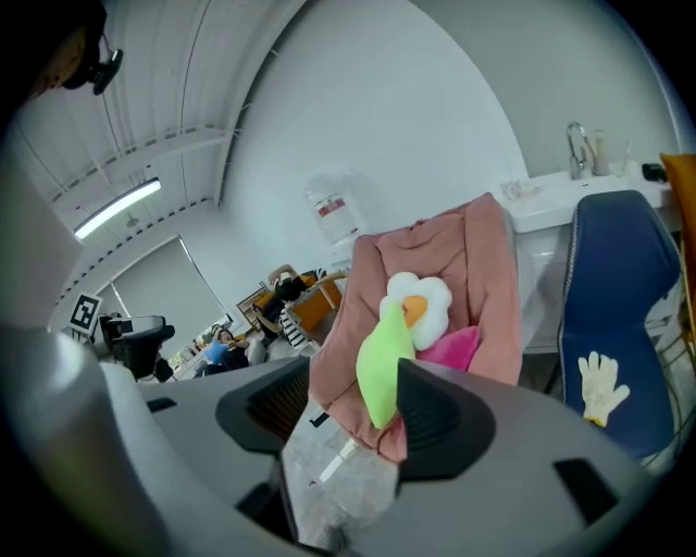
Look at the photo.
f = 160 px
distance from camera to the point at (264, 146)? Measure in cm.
The point at (264, 146) sits about 132.9cm away.
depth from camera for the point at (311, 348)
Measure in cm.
It's 125.9cm away.
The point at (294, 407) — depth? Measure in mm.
76mm or so.
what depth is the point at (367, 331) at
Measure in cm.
It's 65.1cm away.
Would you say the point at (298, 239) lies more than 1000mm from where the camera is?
Yes.
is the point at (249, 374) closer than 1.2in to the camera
No.
